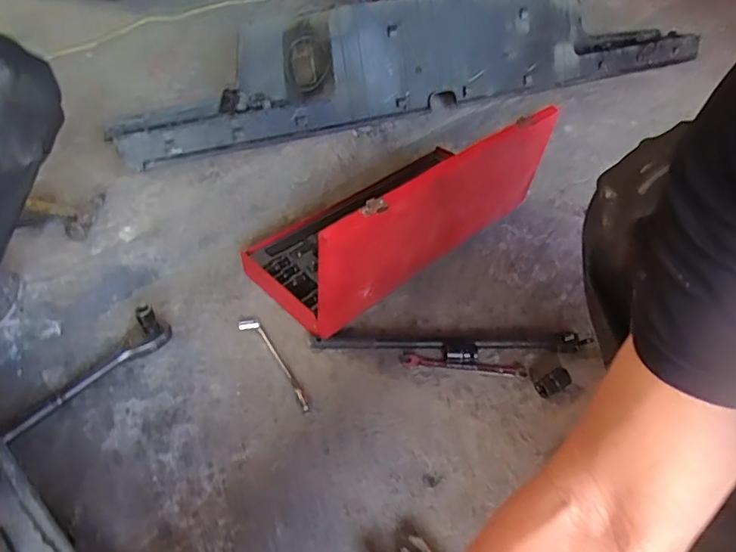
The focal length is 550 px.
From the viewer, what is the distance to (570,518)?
290 mm

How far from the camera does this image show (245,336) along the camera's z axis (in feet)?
2.436

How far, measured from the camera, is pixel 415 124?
3.827ft

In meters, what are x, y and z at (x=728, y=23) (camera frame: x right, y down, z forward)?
(0.972, -0.683, 1.486)

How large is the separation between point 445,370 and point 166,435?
1.139ft

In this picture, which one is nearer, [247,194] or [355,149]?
[247,194]

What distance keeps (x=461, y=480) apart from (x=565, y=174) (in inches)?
26.11

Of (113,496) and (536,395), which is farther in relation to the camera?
(536,395)

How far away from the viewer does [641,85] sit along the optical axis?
51.24 inches

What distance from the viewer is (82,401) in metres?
0.670

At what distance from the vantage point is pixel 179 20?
1536 millimetres

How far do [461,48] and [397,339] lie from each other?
2.431 feet

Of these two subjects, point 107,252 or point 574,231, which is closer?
point 107,252

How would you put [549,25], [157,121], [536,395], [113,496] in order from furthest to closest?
1. [549,25]
2. [157,121]
3. [536,395]
4. [113,496]

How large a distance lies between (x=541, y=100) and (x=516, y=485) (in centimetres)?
96.3

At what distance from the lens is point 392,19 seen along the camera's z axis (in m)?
1.091

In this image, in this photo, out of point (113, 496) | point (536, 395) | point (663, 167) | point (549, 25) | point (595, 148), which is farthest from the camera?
point (549, 25)

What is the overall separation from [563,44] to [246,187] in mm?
838

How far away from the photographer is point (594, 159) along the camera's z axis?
108.7 cm

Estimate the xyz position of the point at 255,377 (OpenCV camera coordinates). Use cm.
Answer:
(-14.3, 13.0, 70.2)

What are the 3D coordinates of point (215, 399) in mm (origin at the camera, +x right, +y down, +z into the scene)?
(-187, 152, 678)

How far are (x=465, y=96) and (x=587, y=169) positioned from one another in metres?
0.319

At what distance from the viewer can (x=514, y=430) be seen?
64.6cm
